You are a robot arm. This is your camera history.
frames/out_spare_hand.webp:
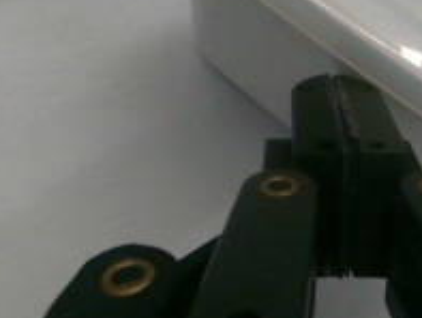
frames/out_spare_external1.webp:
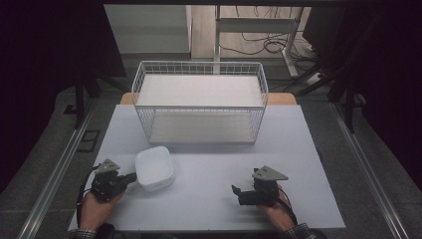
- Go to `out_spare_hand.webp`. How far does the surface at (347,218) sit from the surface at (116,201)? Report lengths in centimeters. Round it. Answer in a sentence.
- Measured point to point, the surface at (116,201) and the surface at (347,218) are 8 cm apart.
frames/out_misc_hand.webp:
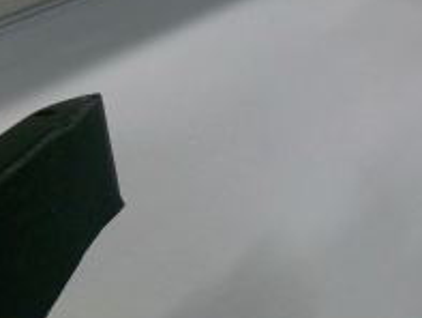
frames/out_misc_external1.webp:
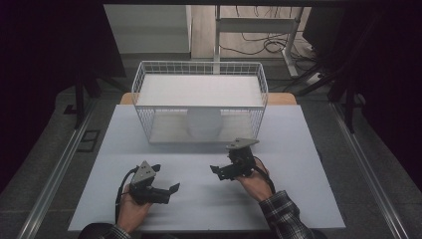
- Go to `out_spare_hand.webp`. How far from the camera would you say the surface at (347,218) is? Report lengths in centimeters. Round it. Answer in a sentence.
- The estimated depth of the surface at (347,218) from the camera is 8 cm.
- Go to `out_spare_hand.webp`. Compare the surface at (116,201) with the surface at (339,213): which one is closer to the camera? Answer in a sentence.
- When the surface at (116,201) and the surface at (339,213) are compared by distance to the camera, the closer is the surface at (339,213).
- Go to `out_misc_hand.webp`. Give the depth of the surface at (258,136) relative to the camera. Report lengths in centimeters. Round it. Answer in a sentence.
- The estimated depth of the surface at (258,136) from the camera is 17 cm.
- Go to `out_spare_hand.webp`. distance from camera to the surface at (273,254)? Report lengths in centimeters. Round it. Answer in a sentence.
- The surface at (273,254) lies at roughly 6 cm from the camera.
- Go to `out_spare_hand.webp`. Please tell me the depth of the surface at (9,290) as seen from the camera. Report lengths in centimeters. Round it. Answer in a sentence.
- The camera is separated from the surface at (9,290) by 13 cm.
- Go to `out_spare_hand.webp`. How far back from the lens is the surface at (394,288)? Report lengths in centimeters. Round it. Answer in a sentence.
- Along the camera's viewing axis, the surface at (394,288) is 8 cm out.
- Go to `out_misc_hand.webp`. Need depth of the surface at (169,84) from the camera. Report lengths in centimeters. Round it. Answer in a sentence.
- The depth of the surface at (169,84) is 19 cm.
